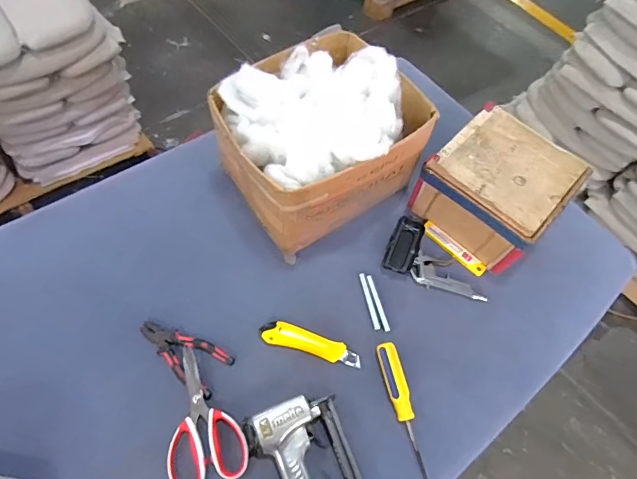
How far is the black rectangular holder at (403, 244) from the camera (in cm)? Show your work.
Opposite edges: (413, 217), (394, 272)
Physical size parallel to the image plane ≈ 10.5 cm
Apparent size = sqrt((413 - 394)^2 + (272 - 217)^2) = 58 px
Focal length ≈ 400 px
Distance from the camera = focal length * physical size / apparent size = 400 * 10.5 / 58 = 72.4 cm
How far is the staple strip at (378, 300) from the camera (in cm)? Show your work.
Opposite edges: (368, 274), (387, 332)
Physical size parallel to the image plane ≈ 10.3 cm
Apparent size = sqrt((387 - 368)^2 + (332 - 274)^2) = 61 px
Distance from the camera = focal length * physical size / apparent size = 400 * 10.3 / 61 = 67.5 cm
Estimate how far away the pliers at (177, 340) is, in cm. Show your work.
Opposite edges: (145, 321), (210, 398)
Physical size parallel to the image plane ≈ 15.6 cm
Apparent size = sqrt((210 - 145)^2 + (398 - 321)^2) = 101 px
Distance from the camera = focal length * physical size / apparent size = 400 * 15.6 / 101 = 61.8 cm
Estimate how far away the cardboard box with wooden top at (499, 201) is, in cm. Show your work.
Opposite edges: (539, 134), (442, 248)
Physical size parallel to the image plane ≈ 27.2 cm
Apparent size = sqrt((539 - 442)^2 + (248 - 134)^2) = 150 px
Distance from the camera = focal length * physical size / apparent size = 400 * 27.2 / 150 = 72.5 cm
